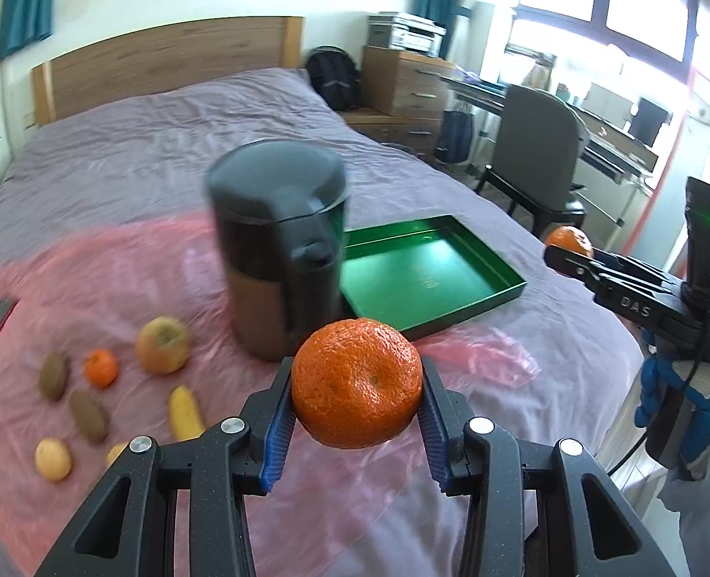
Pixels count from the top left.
- Work out how far the surface at (401,48) is from the camera's viewpoint. Measure in m.
- about 1.495 m
- Tell me how far it is between the surface at (425,259) and the surface at (491,425). Measure in m.
- about 0.488 m
- What's the camera's distance to the surface at (537,344)? Measure in m.
- about 0.418 m
